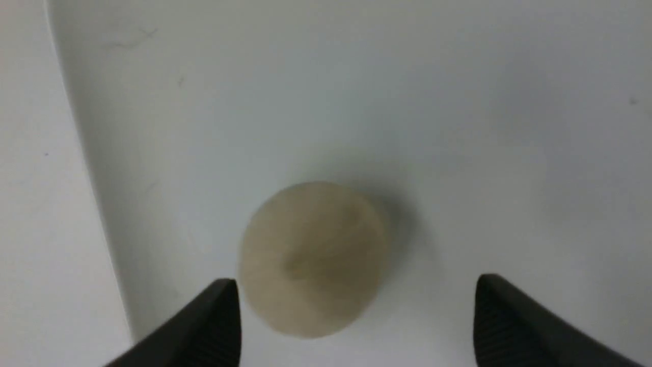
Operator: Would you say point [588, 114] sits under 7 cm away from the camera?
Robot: no
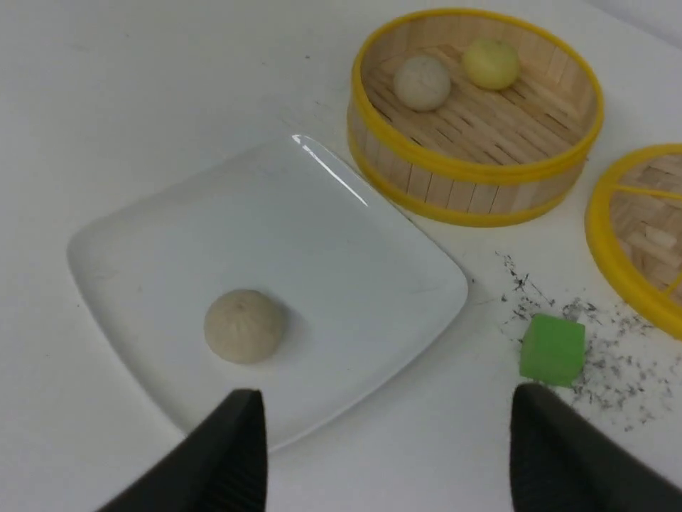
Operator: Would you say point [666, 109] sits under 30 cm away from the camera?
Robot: no
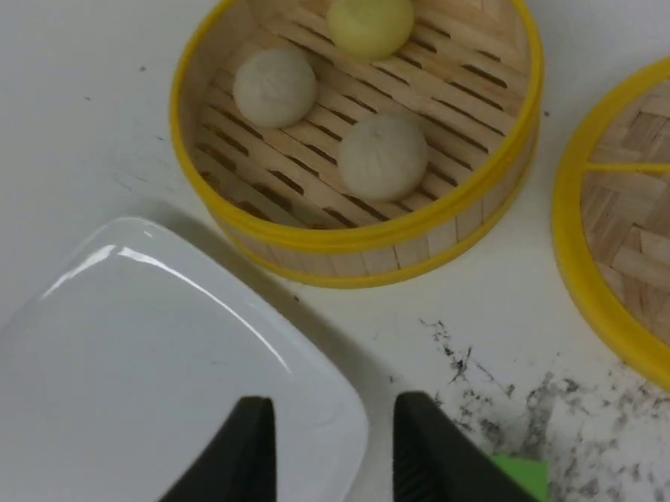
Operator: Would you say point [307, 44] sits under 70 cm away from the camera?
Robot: yes
